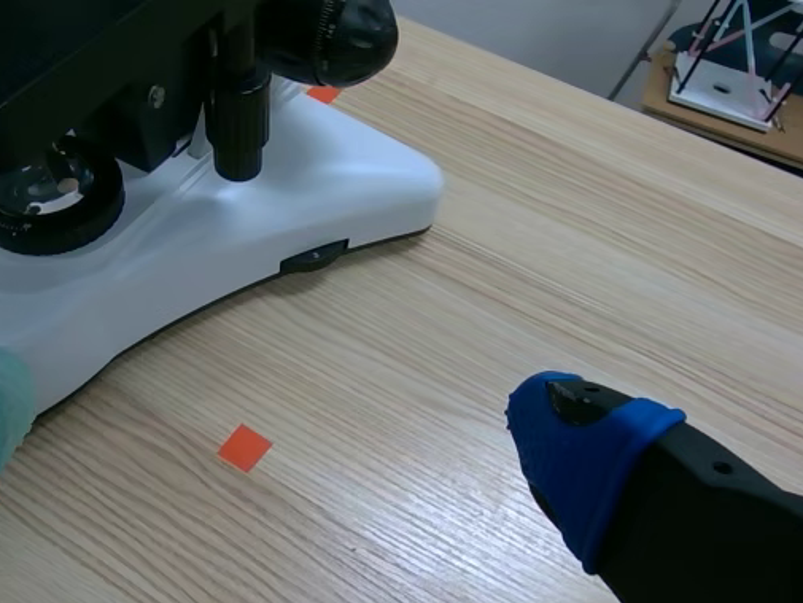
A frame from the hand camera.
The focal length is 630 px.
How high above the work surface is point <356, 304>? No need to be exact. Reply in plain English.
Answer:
Measured up from the work surface, point <356, 304> is at 0.00 m.
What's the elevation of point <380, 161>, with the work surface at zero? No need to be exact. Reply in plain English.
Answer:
Measured up from the work surface, point <380, 161> is at 0.05 m.
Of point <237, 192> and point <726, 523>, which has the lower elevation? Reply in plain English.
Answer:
The one that's lower is point <237, 192>.
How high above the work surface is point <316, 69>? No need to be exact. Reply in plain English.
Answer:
Point <316, 69> is 0.13 m above the work surface.
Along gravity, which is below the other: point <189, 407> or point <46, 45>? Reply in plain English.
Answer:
Of point <189, 407> and point <46, 45>, point <189, 407> is lower.
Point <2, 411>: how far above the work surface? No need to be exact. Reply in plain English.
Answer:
Point <2, 411> is 0.18 m above the work surface.
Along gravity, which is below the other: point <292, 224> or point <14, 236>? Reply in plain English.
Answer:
Of point <292, 224> and point <14, 236>, point <292, 224> is lower.
